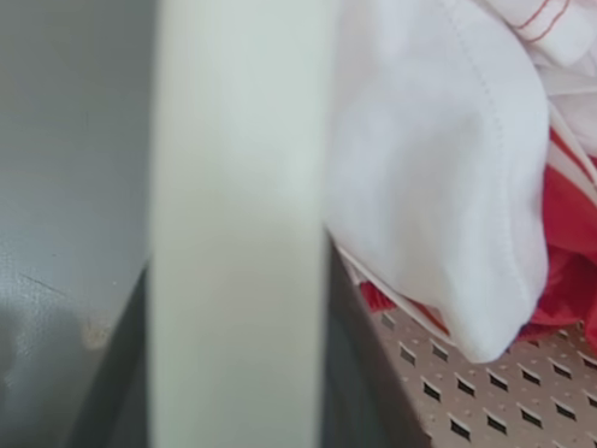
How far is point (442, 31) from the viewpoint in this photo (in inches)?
4.85

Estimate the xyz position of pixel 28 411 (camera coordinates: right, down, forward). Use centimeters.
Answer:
(-18.3, 12.7, 39.6)

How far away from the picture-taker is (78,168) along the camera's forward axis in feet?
1.150

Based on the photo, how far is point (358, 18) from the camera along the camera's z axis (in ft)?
0.401

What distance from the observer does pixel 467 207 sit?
0.430 ft

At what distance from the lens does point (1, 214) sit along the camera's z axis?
342 mm

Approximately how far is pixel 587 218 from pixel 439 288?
0.035 meters

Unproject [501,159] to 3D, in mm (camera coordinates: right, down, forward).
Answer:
(42, -14, 129)

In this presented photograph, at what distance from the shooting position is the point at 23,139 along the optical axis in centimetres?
33.1

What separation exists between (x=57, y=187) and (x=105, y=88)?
0.225 ft

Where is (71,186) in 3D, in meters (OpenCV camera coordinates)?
(-0.141, -0.023, 0.353)

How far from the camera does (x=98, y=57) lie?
0.331m

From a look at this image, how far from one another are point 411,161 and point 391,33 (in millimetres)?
28

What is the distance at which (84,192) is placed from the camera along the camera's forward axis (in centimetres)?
35.8

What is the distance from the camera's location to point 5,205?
341 mm

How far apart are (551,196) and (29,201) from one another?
11.91 inches
